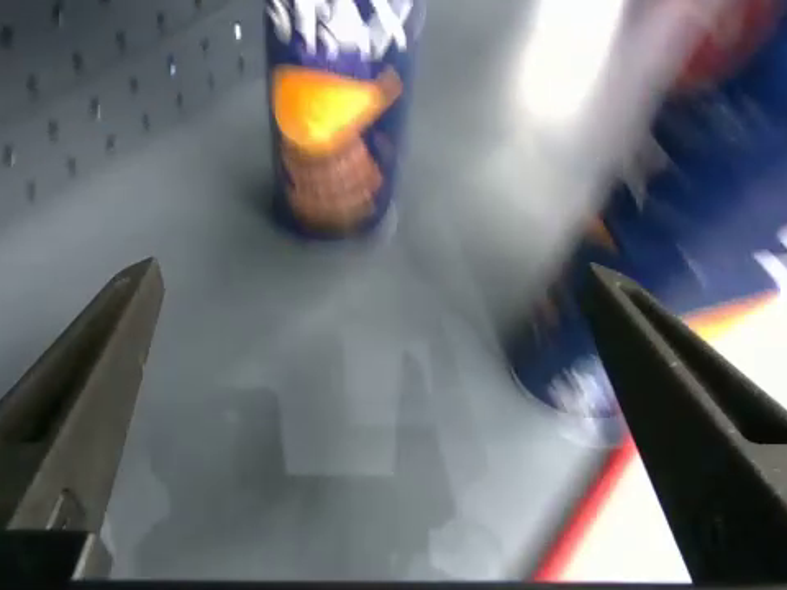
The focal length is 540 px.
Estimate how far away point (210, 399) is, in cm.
22.7
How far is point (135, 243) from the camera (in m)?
0.281
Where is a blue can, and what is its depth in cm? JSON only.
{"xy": [340, 41], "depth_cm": 19.3}
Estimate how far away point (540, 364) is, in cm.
21.6
